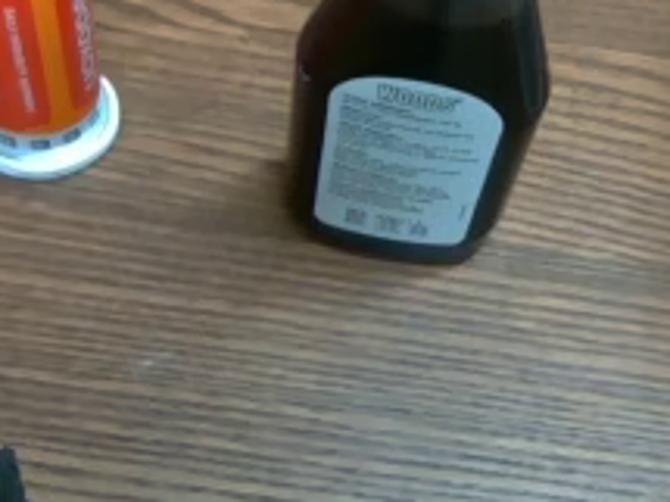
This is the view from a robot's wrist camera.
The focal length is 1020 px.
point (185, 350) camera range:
22.9 cm
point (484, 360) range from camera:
23.4 cm
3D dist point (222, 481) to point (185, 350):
3.0 cm
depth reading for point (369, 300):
23.9 cm
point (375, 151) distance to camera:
20.8 cm
